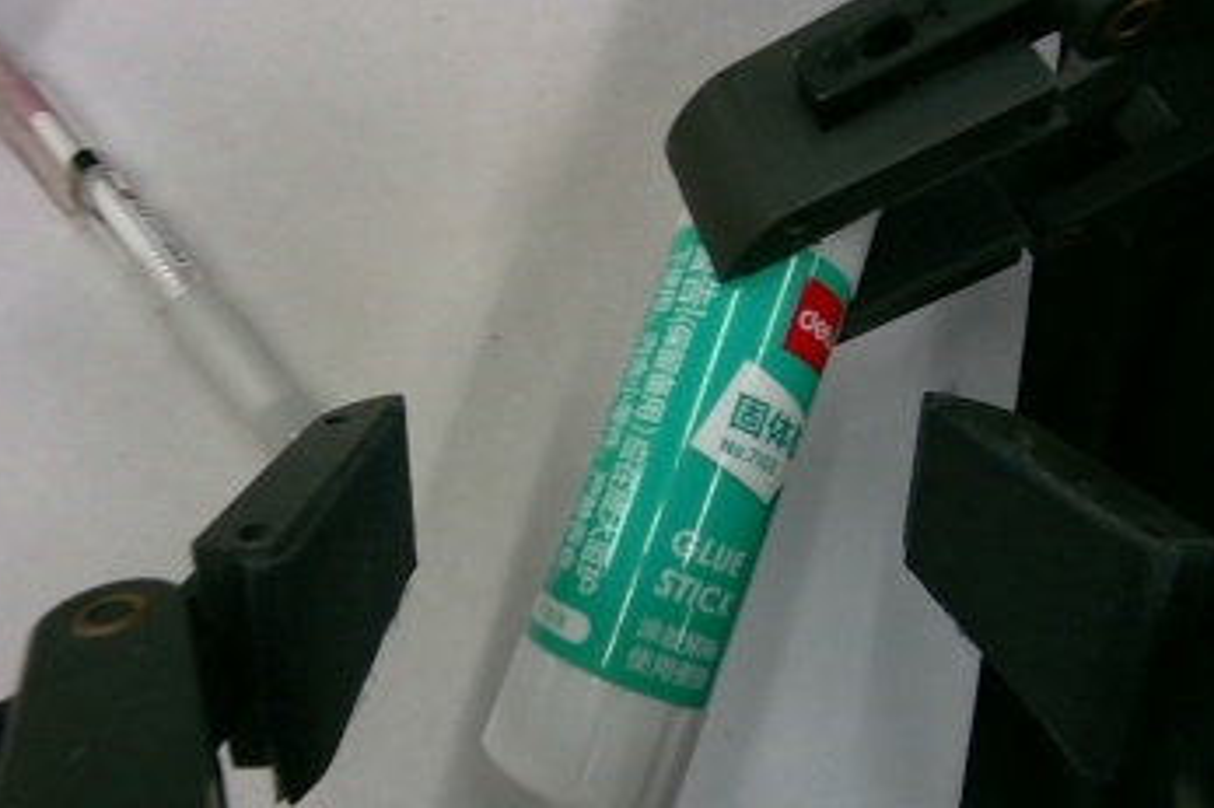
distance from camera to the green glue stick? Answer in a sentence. I'd estimate 8.3cm.
